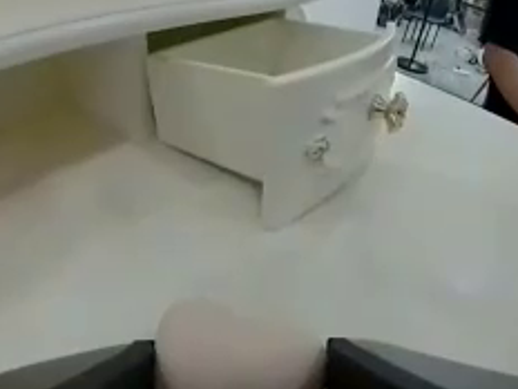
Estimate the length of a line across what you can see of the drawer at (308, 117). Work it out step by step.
Actual size ≈ 13.2 cm
Edge pixels: (165, 141), (386, 104)
Apparent size = √((386 - 165)² + (141 - 104)²) = 224 px
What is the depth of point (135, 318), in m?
0.127
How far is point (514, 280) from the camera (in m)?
0.151
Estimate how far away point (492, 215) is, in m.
0.190
